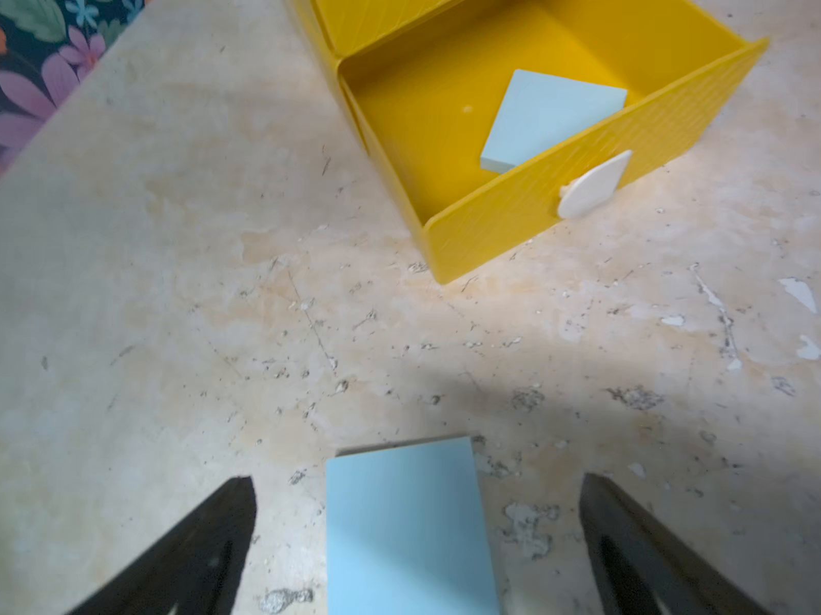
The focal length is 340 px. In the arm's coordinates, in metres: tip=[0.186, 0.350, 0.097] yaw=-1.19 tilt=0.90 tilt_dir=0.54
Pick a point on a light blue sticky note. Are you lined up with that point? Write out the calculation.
Light blue sticky note: at (407, 536)
Going straight down, the gripper lands at: (439, 483)
Error right in the picture ~ -0.016 m
Error up in the picture ~ -0.021 m
Picture right, in the arm's axes = (cos(yaw), sin(yaw)) = (cos(-1.19), sin(-1.19)) = (0.372, -0.928)
Picture up, in the arm's axes = (-sin(yaw), cos(yaw)) = (0.928, 0.372)
Move = error right * picture right + error up * picture up = -0.016 * (0.372, -0.928) + (-0.021) * (0.928, 0.372) = (-0.025, 0.007) m
Target = tip + move = (0.186, 0.350) + (-0.025, 0.007) = (0.161, 0.357) m
Distance to move = sqrt((-0.025)**2 + 0.007**2) = 0.026 m
Lined up (within 0.02 m)? 0.026 >= 0.02, so no
